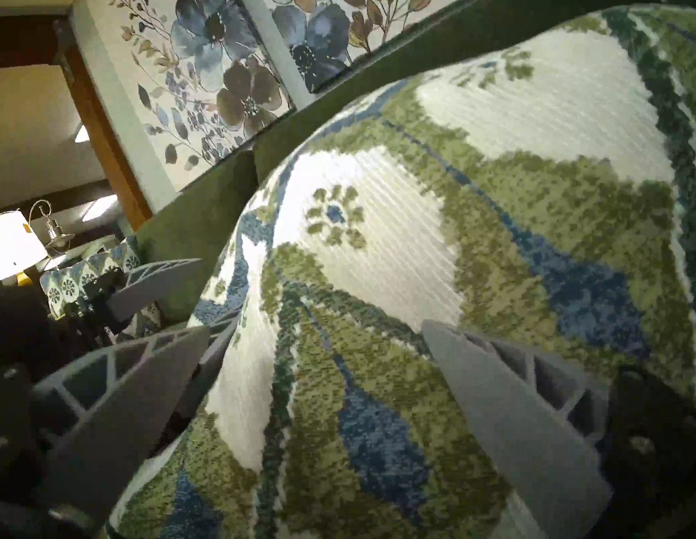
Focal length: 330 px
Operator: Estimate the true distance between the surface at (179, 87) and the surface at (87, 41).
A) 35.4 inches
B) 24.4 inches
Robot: A
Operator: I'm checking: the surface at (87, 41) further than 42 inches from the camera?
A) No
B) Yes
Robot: B
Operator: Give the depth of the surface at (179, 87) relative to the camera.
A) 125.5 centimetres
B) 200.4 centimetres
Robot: A
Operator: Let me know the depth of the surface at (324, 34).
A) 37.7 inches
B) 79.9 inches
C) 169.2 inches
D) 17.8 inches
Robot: A
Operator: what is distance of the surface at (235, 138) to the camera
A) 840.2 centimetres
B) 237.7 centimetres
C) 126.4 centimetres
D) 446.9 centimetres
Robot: C
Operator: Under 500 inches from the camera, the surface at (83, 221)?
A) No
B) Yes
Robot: B
